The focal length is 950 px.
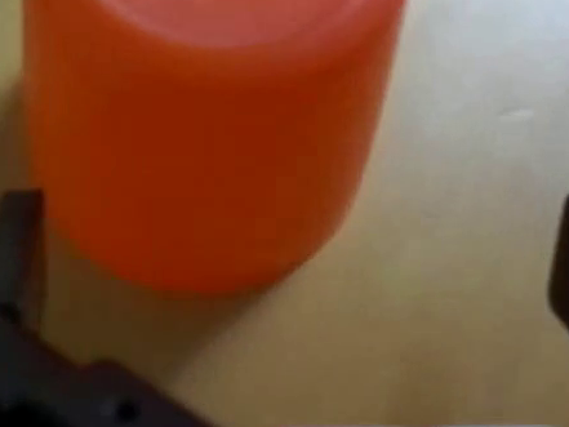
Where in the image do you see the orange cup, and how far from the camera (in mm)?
(208, 139), 136 mm

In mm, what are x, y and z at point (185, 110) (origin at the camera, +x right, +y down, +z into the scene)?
(-14, -14, 129)

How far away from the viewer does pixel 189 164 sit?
14.3 cm

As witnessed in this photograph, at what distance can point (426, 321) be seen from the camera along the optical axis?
204mm

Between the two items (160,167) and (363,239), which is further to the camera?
(363,239)

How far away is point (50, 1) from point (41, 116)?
35mm

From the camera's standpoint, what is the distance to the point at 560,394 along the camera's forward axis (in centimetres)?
20.4

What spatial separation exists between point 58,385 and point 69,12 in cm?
5.4

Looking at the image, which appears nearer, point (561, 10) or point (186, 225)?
point (186, 225)

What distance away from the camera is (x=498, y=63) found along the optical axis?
0.731ft

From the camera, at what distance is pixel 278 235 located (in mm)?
176

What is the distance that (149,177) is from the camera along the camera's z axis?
14.8 centimetres

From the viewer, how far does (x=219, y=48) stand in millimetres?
122

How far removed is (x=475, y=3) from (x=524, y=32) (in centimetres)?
1.3

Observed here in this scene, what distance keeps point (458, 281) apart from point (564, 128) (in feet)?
0.142

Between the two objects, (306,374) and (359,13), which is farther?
(306,374)

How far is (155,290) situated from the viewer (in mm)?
195

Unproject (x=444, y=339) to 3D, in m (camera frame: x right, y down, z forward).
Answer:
(0.031, 0.025, 0.203)
